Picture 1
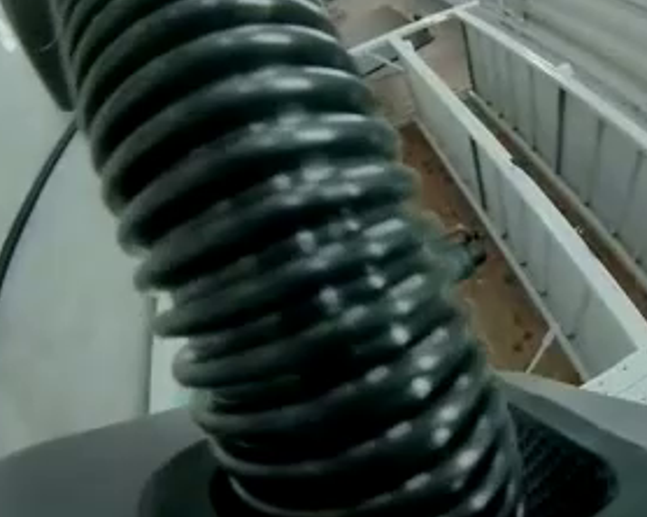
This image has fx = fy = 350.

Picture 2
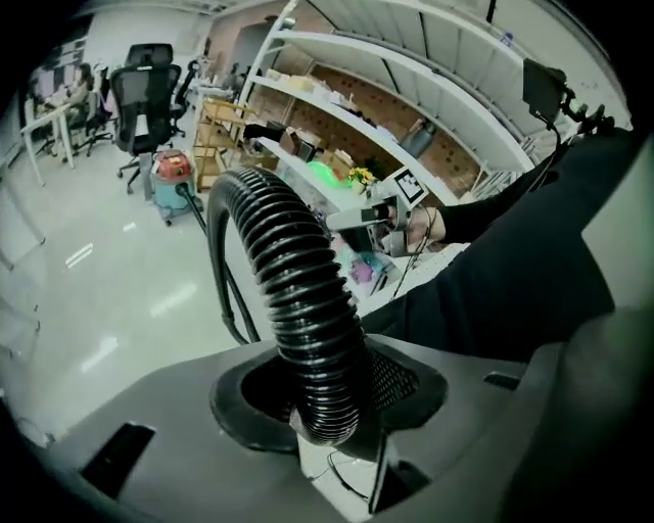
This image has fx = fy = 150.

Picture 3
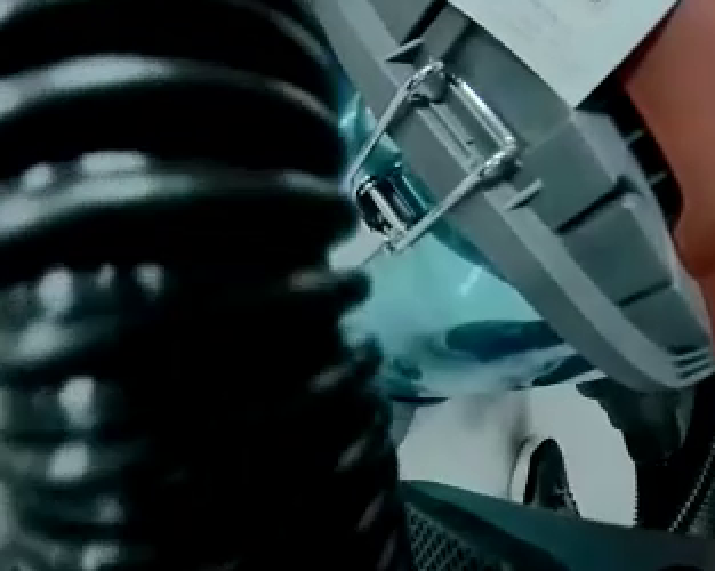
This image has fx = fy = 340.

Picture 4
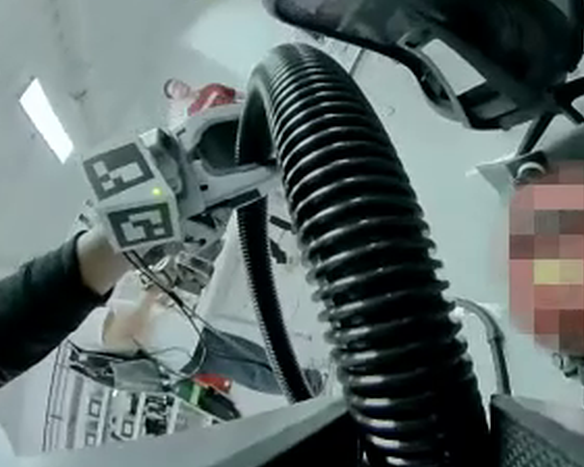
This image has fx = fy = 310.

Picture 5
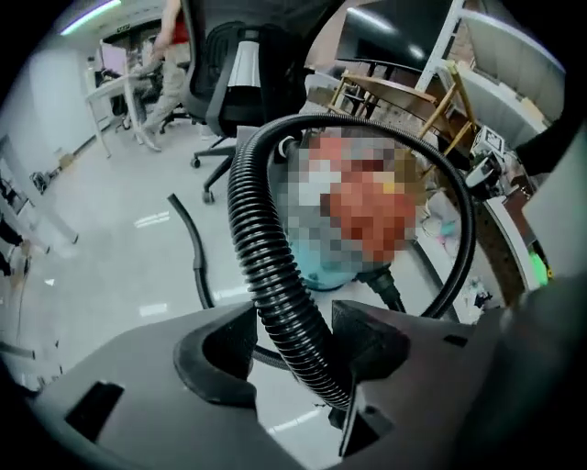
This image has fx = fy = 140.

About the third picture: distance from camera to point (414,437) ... 0.44 m
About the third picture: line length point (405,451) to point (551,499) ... 0.22 m
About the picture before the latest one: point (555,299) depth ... 0.34 m
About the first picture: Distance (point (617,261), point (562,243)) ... 0.81 m
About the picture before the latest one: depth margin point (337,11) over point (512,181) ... 0.11 m
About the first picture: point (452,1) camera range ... 3.02 m
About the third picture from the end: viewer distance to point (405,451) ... 0.43 m
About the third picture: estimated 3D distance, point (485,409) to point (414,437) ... 0.14 m
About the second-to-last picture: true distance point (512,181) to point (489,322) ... 0.56 m
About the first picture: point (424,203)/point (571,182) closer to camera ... point (571,182)
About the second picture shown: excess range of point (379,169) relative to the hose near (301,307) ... 0.98 m
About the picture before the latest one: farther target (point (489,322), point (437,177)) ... point (437,177)
